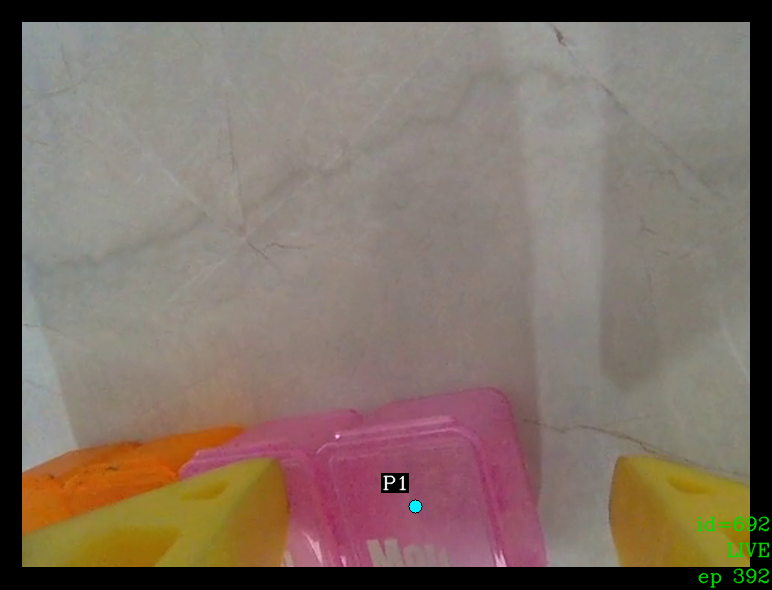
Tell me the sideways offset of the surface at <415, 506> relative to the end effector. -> Left by 5 millimeters.
